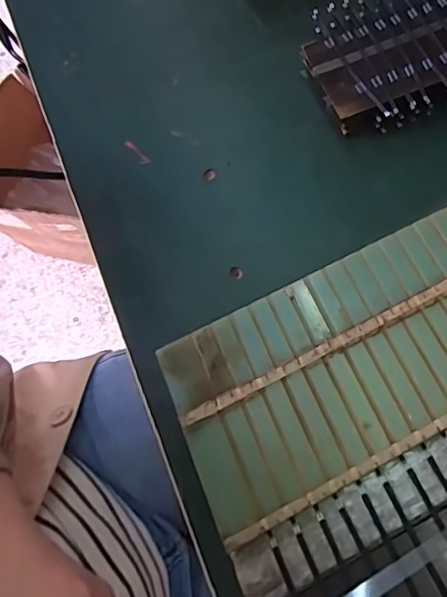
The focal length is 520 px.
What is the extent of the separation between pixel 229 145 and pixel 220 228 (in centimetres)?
5.9

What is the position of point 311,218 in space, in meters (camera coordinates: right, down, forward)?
(0.055, -0.050, 0.315)

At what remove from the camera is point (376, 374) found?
28.1cm

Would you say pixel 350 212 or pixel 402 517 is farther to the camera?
pixel 350 212

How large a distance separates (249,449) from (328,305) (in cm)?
8.4

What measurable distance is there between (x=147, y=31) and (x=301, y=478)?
32.9 centimetres

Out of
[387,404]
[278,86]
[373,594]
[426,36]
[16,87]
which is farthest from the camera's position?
[16,87]

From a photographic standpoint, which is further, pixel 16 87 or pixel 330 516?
pixel 16 87

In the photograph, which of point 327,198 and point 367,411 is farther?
point 327,198

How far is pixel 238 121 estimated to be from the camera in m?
0.344

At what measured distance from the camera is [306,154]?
12.84 inches

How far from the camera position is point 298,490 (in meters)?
0.275

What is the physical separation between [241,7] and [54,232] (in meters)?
0.644

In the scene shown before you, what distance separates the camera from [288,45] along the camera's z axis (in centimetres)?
34.9

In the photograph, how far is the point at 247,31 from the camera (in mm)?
357

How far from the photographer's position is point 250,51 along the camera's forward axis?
1.167ft

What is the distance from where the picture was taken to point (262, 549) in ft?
0.910

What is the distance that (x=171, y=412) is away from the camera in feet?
0.982

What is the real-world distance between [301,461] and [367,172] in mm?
171

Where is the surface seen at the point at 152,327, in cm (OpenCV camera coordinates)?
(-3.9, 1.3, 31.2)

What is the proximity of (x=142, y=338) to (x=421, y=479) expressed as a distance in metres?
0.162

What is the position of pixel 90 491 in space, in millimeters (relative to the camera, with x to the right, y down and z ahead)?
(-92, 132, 429)

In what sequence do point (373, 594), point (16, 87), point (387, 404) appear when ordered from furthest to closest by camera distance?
point (16, 87) → point (387, 404) → point (373, 594)
